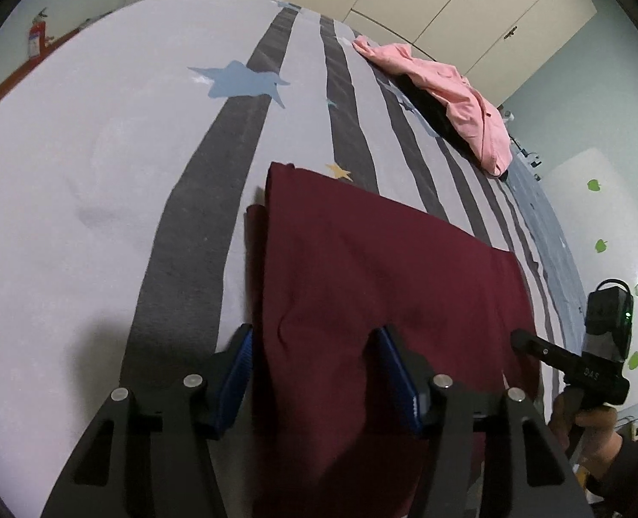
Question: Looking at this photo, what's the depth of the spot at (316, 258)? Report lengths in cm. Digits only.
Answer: 13.7

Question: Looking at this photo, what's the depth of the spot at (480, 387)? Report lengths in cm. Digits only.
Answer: 15.7

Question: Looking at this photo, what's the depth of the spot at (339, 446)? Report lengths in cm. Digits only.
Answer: 9.8

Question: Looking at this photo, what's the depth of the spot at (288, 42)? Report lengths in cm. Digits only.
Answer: 30.7

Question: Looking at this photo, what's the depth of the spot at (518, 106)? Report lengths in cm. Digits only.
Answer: 130.8

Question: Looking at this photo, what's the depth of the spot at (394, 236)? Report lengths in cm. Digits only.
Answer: 17.5

